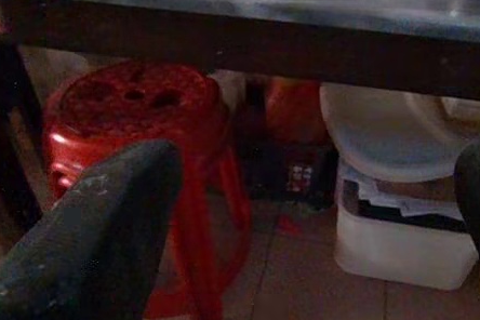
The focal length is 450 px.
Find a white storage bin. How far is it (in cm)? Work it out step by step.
Position in the image: (378, 249)
Edge pixels: (337, 220), (464, 278)
Apparent size = sqrt((464 - 337)^2 + (278 - 220)^2) = 140 px
True size ≈ 29.9 cm
Distance = focal length * true size / apparent size = 450 * 29.9 / 140 = 96.1 cm
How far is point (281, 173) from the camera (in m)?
1.11
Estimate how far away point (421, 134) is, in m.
0.93
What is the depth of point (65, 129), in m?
0.64
